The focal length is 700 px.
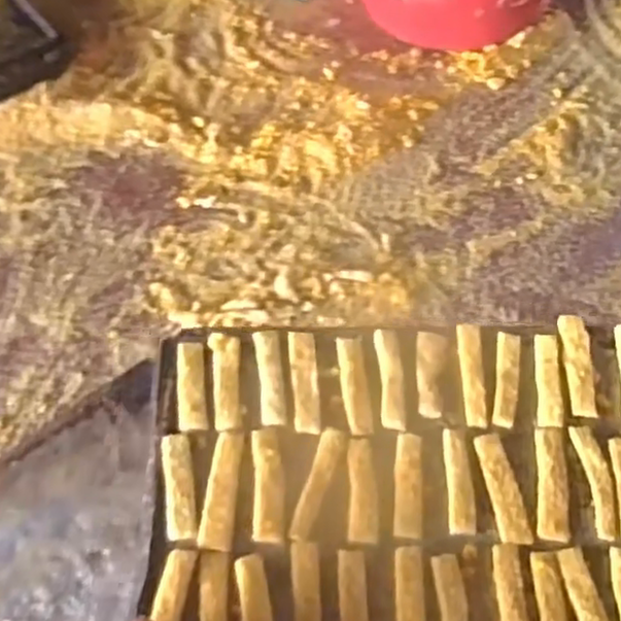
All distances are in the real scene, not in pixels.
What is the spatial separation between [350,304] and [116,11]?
2.059 feet

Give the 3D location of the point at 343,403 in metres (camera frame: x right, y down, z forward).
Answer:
(0.027, 0.067, 0.512)

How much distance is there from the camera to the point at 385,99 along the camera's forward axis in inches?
35.27

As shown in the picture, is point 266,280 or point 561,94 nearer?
point 266,280

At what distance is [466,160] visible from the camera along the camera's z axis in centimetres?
84.1

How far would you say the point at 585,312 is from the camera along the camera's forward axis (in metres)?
0.705

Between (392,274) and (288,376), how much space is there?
0.886 ft

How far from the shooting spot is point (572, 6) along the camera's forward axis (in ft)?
3.284

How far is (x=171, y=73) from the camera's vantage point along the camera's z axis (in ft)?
3.192

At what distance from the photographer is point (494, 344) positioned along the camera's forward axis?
515mm

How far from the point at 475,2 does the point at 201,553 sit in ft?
2.431

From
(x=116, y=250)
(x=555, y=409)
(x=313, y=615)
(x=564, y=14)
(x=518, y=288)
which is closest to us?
(x=313, y=615)

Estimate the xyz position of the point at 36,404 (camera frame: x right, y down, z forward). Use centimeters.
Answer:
(-24.9, 8.9, 71.4)

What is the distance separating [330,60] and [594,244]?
0.452 meters

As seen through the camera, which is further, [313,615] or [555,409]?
[555,409]

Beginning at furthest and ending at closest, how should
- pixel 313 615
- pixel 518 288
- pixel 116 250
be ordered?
pixel 116 250 → pixel 518 288 → pixel 313 615

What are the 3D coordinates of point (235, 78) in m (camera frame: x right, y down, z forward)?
(-0.090, -0.304, 0.957)

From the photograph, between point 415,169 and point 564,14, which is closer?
point 415,169

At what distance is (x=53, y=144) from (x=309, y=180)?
316mm

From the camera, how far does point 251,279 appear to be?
0.769 metres

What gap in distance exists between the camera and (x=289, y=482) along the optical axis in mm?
489

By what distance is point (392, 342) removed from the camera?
1.725 feet

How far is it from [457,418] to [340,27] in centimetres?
72.4
